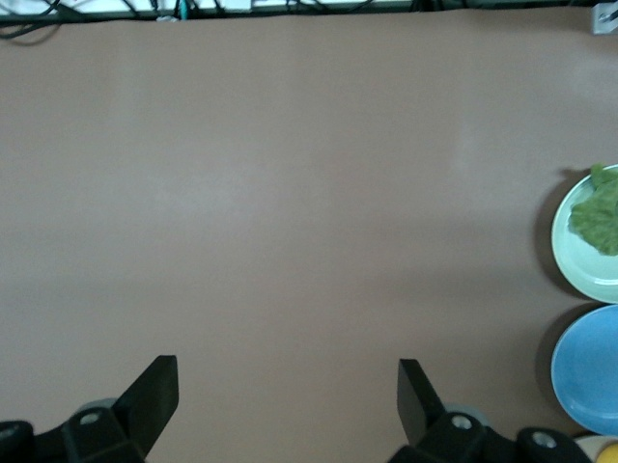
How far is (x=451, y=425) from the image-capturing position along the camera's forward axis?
0.337 ft

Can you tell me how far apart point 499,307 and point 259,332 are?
368 mm

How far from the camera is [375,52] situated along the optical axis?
54.6 centimetres

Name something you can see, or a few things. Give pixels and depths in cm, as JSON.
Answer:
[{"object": "blue plate", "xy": [591, 372], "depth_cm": 54.7}, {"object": "lettuce", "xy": [598, 214], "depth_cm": 53.0}, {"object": "mint green plate", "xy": [572, 254], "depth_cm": 54.0}]

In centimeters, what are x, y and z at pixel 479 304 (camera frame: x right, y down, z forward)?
(25.2, 10.4, 56.2)

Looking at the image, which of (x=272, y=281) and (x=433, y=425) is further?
(x=272, y=281)

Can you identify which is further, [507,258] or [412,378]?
[507,258]

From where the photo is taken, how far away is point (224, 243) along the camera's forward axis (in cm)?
57.8

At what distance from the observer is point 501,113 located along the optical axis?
541 mm

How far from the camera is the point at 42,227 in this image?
592 mm

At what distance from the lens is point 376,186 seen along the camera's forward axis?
55.9 cm

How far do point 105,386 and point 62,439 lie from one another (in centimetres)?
60.4

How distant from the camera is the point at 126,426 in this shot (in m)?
0.112

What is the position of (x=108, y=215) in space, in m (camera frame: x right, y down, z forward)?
(-0.320, -0.032, 0.585)

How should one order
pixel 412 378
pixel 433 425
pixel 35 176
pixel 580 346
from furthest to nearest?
pixel 35 176, pixel 580 346, pixel 412 378, pixel 433 425

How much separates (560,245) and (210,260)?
1.710 ft

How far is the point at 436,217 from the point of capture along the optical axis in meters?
0.557

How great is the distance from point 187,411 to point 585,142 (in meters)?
0.733
